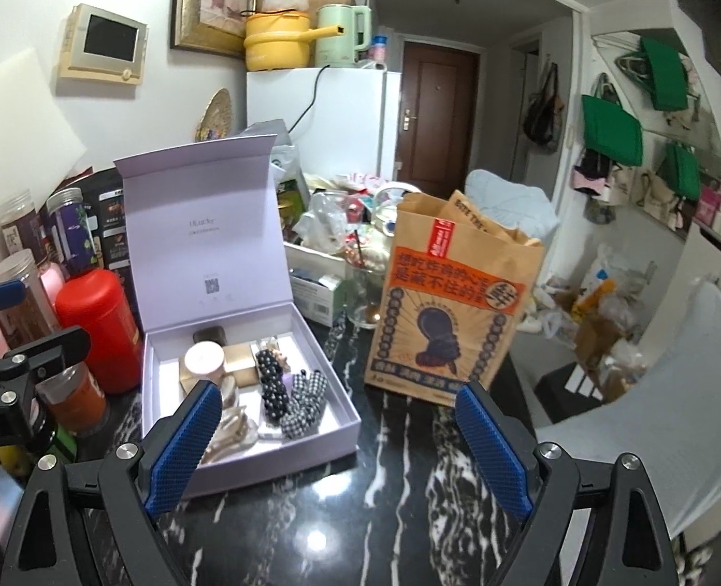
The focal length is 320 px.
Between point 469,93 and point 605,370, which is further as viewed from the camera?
point 469,93

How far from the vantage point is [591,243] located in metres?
1.678

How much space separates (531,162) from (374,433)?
93.61 inches

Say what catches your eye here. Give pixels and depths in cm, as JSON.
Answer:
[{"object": "white fridge", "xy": [341, 116], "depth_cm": 90.0}]

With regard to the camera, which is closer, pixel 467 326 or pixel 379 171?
pixel 467 326

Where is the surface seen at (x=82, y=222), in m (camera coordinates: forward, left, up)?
(0.293, 0.363, 0.095)

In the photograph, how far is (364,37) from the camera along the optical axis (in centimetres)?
78.5

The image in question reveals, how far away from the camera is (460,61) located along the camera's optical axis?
282.2cm

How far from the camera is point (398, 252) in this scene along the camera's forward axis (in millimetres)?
305

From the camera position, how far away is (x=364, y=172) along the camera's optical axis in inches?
39.63

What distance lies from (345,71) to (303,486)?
1044 mm

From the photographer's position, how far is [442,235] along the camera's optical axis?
286mm

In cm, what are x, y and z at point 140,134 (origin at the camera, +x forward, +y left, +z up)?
(52.7, 49.1, 36.2)

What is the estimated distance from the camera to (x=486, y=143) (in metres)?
3.098

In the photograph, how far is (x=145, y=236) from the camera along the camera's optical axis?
0.354m

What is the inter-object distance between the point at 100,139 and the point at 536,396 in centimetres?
175.8

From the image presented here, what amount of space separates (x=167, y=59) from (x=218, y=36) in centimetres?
21.2

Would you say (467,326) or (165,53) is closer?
(467,326)
